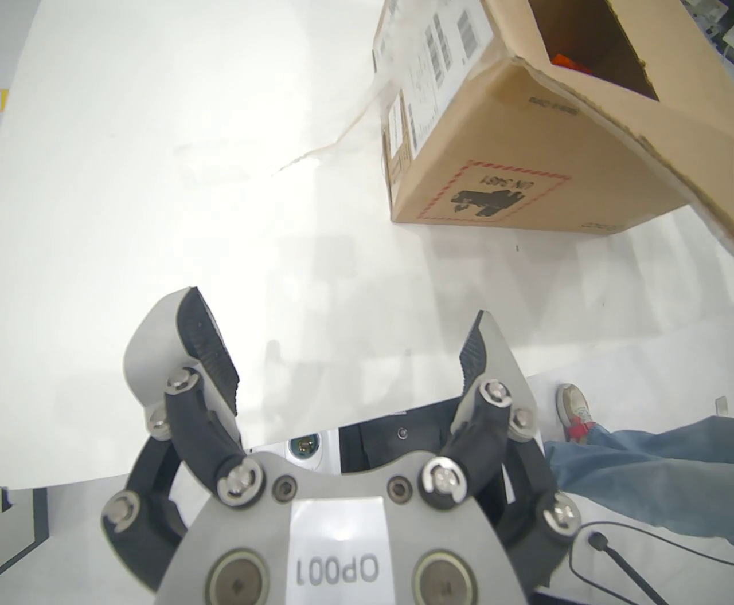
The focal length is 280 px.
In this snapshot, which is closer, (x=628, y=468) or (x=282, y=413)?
(x=282, y=413)

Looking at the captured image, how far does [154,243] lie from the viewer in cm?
23.5

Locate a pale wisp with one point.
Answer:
[327,150]

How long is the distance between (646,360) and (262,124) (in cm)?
167.2

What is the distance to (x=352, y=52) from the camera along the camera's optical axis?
12.50 inches

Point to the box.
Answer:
(487, 172)

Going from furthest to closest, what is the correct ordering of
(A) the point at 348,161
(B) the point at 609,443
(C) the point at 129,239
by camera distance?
1. (B) the point at 609,443
2. (A) the point at 348,161
3. (C) the point at 129,239

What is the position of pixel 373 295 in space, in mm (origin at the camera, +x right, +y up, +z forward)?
(24, 3, 271)

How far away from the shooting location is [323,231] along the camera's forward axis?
27.2 cm

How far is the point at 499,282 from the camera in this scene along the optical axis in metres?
0.30

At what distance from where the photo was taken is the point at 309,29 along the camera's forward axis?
0.31 meters

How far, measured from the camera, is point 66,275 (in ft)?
0.70

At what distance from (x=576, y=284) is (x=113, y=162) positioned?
1.651 ft

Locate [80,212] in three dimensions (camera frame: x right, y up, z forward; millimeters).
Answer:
(-231, 74, 221)

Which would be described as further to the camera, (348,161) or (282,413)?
(348,161)

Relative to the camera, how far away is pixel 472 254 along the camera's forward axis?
30.0 centimetres

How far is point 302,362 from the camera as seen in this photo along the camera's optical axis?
0.24m

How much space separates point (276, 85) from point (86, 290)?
27.4 centimetres

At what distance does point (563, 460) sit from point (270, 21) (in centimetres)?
111.1
